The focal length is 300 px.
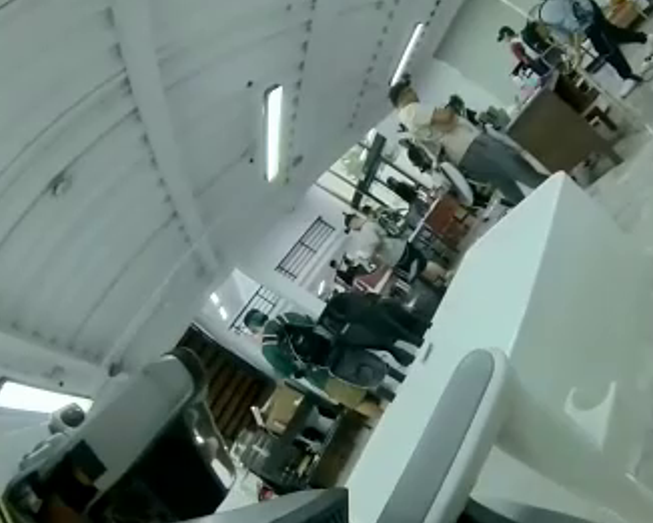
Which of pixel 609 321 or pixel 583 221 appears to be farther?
pixel 583 221

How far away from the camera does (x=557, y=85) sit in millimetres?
1808

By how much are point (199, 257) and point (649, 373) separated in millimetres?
4183

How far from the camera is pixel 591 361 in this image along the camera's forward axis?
1.924 ft

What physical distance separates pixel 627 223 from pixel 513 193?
1.078 m

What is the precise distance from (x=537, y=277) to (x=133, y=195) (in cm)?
284.7

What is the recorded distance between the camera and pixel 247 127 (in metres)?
3.320

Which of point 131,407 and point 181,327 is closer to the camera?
point 131,407

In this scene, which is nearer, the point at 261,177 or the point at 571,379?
the point at 571,379

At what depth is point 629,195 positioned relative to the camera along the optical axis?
4.071 feet

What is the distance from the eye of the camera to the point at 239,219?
433.5cm

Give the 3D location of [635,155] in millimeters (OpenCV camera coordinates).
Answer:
(1907, -854, 1383)

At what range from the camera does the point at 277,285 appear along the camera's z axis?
165.31 inches

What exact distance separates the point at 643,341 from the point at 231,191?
396.8 centimetres

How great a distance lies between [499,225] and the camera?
51.57 inches

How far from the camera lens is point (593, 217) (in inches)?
34.45

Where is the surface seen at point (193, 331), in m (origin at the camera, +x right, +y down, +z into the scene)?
(-2.023, 0.965, 4.454)

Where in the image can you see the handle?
(441, 455)
